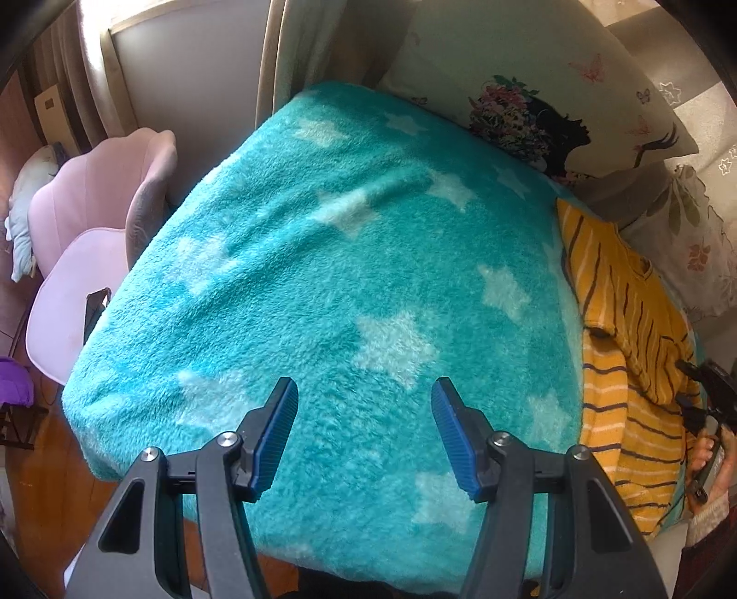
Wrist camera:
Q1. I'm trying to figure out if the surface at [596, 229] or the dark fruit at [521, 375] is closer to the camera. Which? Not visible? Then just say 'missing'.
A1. missing

